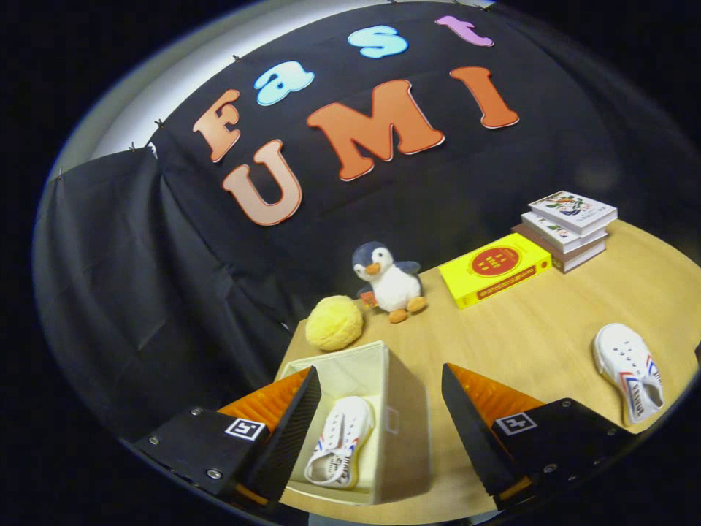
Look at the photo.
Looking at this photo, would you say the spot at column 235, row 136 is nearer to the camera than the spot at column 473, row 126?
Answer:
No
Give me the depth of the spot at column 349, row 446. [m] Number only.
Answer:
0.264
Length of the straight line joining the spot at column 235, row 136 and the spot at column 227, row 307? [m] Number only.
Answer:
0.828
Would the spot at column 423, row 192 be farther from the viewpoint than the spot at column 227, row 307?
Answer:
No
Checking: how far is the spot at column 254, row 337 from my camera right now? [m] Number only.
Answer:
1.050
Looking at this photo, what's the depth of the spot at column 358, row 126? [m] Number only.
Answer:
0.647
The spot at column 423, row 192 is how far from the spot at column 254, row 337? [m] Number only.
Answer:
1.026
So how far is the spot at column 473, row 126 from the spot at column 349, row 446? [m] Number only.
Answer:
0.969
